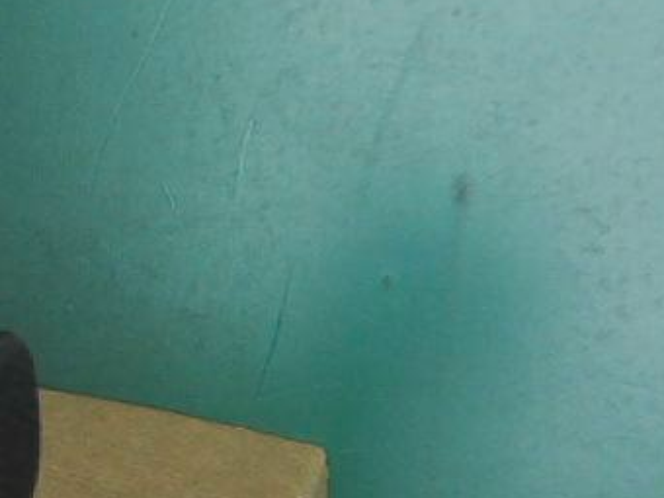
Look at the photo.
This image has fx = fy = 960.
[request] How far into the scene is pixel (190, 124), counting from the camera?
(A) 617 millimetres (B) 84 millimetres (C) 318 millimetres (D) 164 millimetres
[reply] C
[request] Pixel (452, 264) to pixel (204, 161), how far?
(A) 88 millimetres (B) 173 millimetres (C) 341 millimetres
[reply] A
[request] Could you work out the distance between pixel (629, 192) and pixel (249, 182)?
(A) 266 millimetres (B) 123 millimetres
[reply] B
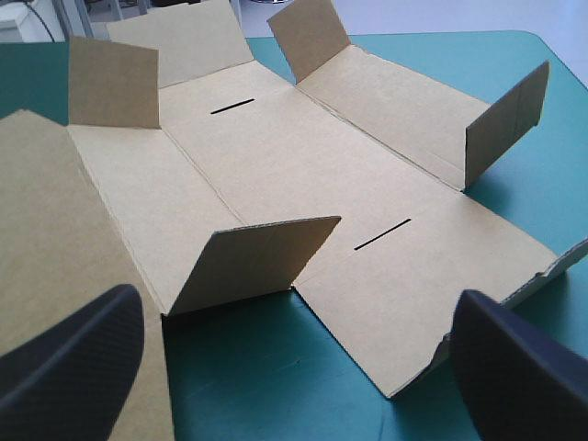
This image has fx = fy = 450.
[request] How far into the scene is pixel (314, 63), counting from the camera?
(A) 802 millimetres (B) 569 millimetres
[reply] B
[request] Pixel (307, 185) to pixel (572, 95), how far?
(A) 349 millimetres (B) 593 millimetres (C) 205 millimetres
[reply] A
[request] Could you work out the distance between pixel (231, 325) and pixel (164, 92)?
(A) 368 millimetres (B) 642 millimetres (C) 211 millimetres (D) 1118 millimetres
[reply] A
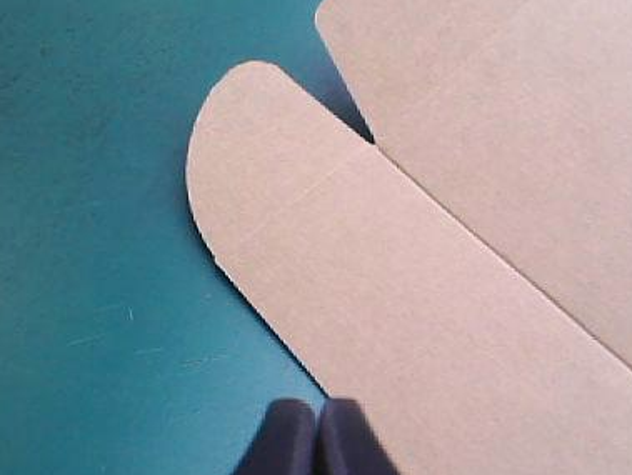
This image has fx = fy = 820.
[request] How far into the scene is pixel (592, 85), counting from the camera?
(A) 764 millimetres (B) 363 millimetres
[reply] B
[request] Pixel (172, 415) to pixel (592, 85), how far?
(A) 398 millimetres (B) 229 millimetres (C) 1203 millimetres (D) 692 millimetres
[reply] B
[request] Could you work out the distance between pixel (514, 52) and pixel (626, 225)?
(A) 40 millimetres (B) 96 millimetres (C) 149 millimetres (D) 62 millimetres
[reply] B
